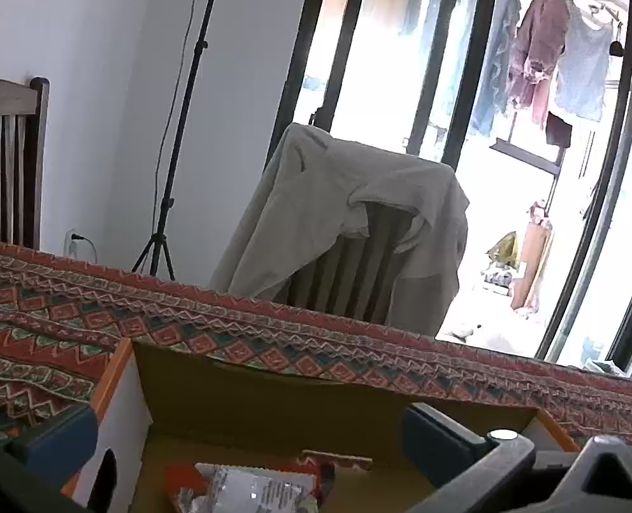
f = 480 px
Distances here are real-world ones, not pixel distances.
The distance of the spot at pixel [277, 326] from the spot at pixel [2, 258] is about 13.7 in.
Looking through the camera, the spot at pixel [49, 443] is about 3.6 in away.
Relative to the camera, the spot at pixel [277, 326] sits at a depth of 21.2 in.
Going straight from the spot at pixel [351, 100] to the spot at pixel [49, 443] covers 79.6 in.
